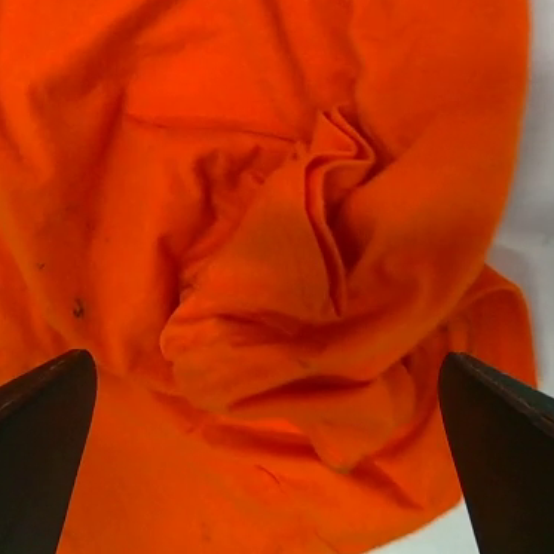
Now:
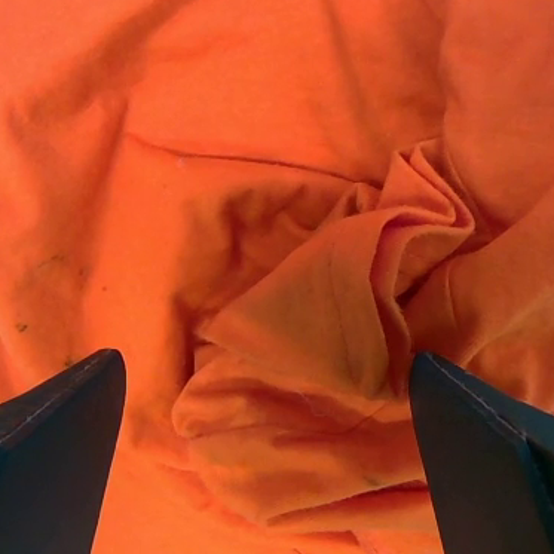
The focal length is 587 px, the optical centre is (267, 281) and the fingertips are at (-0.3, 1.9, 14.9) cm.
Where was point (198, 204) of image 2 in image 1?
[177, 165]
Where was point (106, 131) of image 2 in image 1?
[107, 110]
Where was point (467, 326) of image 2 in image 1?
[375, 241]
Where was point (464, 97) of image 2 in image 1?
[365, 68]
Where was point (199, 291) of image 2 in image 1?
[180, 235]
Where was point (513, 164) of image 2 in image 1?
[402, 115]
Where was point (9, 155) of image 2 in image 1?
[33, 129]
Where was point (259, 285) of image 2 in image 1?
[229, 235]
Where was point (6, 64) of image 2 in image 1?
[32, 59]
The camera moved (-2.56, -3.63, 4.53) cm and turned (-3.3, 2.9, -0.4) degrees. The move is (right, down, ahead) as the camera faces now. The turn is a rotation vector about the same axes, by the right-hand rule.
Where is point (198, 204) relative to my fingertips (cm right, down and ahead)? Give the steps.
In image 1: (177, 165)
Lens distortion: small
Corrected for the turn = (177, 165) rotated by (3.3, -2.9, 0.4) degrees = (146, 127)
Shift in y = 127 - 204 = -77 px
Pixels from centre = 127 - 281 = -154 px
Depth = (focal length * move down - pixels from centre * move ahead) / shift = (587 * (-3.63) - (-154) * 4.53) / (-77) = (-2130.81 - (-697.62)) / (-77) = -1433.19 / (-77) = 18.6 cm
Right of the camera = (x - centre x) * depth / focal length = (198 - 267) * 18.6 / 587 = -2.2 cm
Down from the camera = (y - centre y) * depth / focal length = (204 - 281) * 18.6 / 587 = -2.4 cm
From the fingertips = (right, down, depth) - fingertips = (-2.2, -2.4, 18.6) - (-0.3, 1.9, 14.9) = (-1.9, -4.3, 3.7) cm
Would closing now pinch that exact spot? no
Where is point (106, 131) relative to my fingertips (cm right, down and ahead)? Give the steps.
In image 1: (107, 110)
Lens distortion: small
Corrected for the turn = (107, 110) rotated by (3.3, -2.9, 0.4) degrees = (73, 68)
Shift in y = 68 - 131 = -63 px
Pixels from centre = 68 - 281 = -213 px
Depth = (focal length * move down - pixels from centre * move ahead) / shift = (587 * (-3.63) - (-213) * 4.53) / (-63) = (-2130.81 - (-964.89)) / (-63) = -1165.92 / (-63) = 18.5 cm
Right of the camera = (x - centre x) * depth / focal length = (106 - 267) * 18.5 / 587 = -5.1 cm
Down from the camera = (y - centre y) * depth / focal length = (131 - 281) * 18.5 / 587 = -4.7 cm
From the fingertips = (right, down, depth) - fingertips = (-5.1, -4.7, 18.5) - (-0.3, 1.9, 14.9) = (-4.8, -6.6, 3.6) cm
Would closing now pinch that exact spot? no
